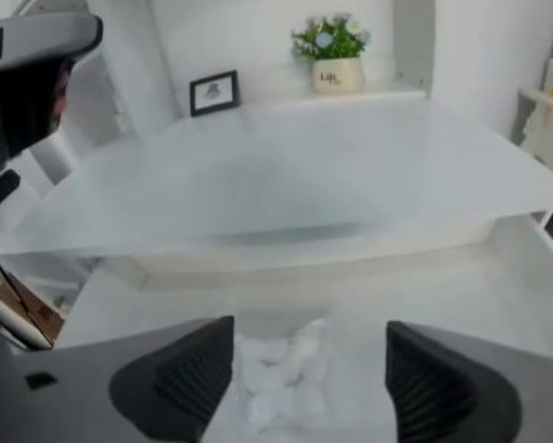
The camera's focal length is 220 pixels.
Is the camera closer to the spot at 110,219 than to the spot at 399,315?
no
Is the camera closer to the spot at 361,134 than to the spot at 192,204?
no
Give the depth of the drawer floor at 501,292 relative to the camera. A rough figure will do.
19 cm
